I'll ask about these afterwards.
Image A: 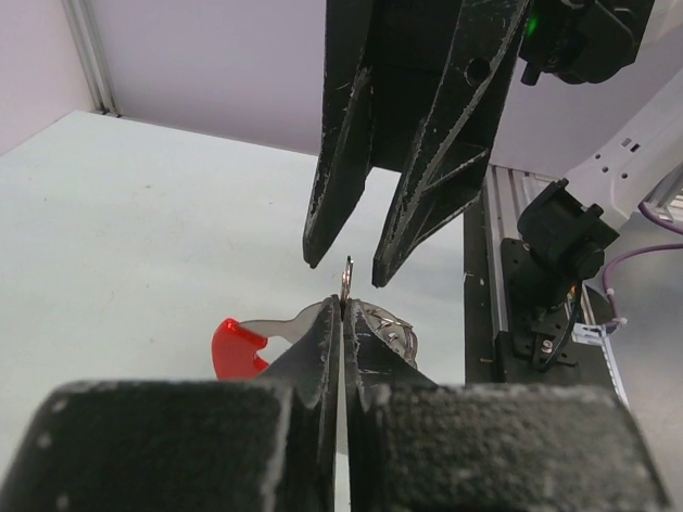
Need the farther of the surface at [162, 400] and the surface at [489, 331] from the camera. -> the surface at [489, 331]
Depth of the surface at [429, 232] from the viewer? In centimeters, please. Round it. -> 18 centimetres
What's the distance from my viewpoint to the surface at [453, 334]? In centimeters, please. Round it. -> 48 centimetres
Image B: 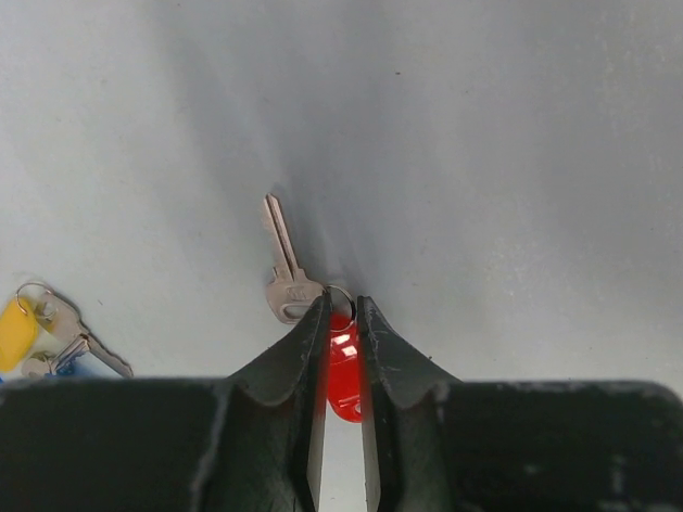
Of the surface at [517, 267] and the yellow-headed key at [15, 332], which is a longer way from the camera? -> the yellow-headed key at [15, 332]
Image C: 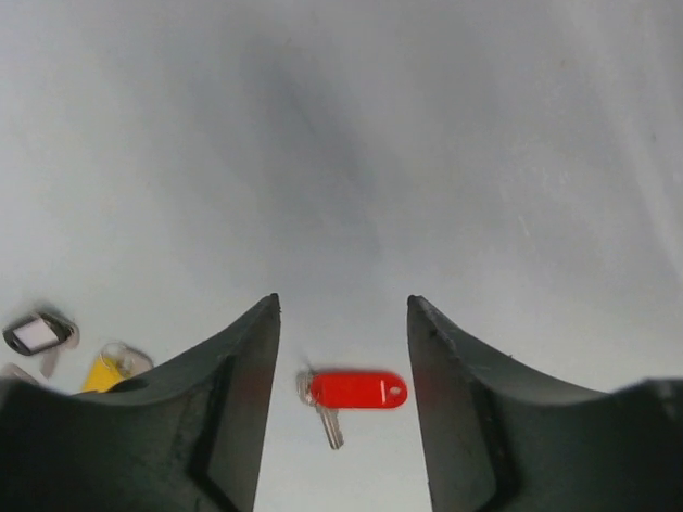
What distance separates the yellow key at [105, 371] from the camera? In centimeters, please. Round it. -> 24 centimetres
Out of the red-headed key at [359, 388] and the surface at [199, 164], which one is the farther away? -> the red-headed key at [359, 388]
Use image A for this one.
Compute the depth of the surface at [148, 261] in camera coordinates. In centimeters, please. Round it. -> 51 centimetres
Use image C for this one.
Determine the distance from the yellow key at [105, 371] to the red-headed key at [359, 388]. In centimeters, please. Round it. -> 14 centimetres
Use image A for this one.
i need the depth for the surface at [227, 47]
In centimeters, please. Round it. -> 70 centimetres
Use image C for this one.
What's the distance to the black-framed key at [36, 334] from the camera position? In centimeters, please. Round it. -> 23 centimetres
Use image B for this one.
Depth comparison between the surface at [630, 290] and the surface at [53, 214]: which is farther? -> the surface at [53, 214]
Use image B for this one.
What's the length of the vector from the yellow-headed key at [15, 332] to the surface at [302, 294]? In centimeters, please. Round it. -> 15 centimetres
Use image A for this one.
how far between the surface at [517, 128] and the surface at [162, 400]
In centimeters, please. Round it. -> 77 centimetres
